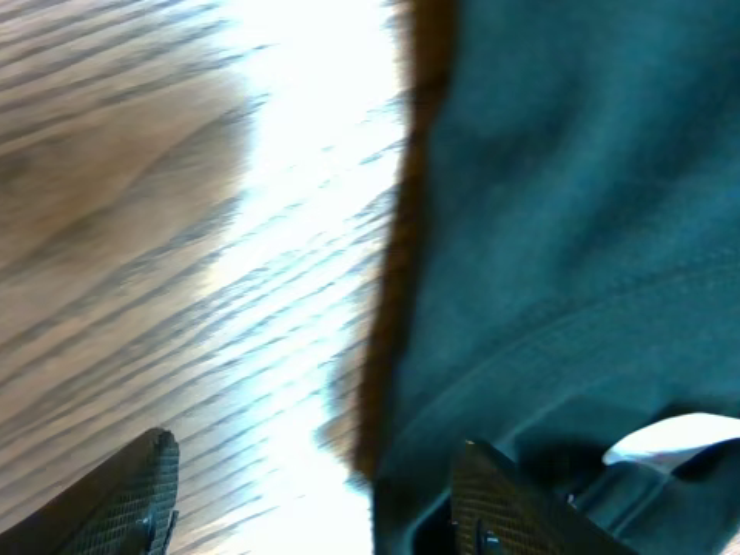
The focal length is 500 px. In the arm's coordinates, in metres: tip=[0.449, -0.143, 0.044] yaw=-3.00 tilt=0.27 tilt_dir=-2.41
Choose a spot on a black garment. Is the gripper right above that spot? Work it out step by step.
Black garment: pixel (614, 310)
Spot straight below the gripper: (277, 346)
Offset right in the picture ~ 0.099 m
Offset up in the picture ~ 0.007 m
Picture right, in the arm's axes = (cos(yaw), sin(yaw)) = (cos(-3.00), sin(-3.00)) = (-0.990, -0.141)
Picture up, in the arm's axes = (-sin(yaw), cos(yaw)) = (0.141, -0.990)
Move = offset right * picture right + offset up * picture up = 0.099 * (-0.990, -0.141) + 0.007 * (0.141, -0.990) = (-0.097, -0.021) m
Goal = tip + move = (0.449, -0.143) + (-0.097, -0.021) = (0.352, -0.164) m
Length of the move = sqrt((-0.097)**2 + (-0.021)**2) = 0.099 m
Lined up (within 0.02 m)? 0.099 >= 0.02, so no
